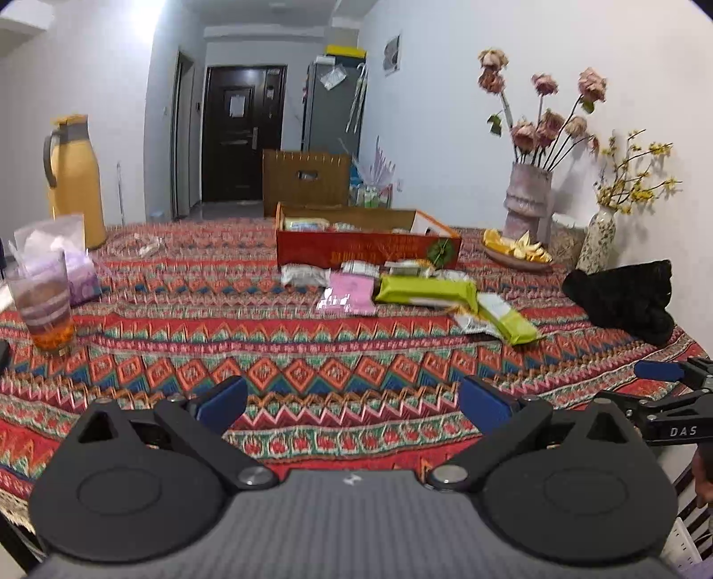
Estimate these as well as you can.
Before I do anything, I need to know how wide the pink packet at (350, 296) is. Report lengths in m. A rough figure will do. Digits only. 0.06
I'd like to know which is nearer the camera: the worktop or the long green packet at (424, 291). worktop
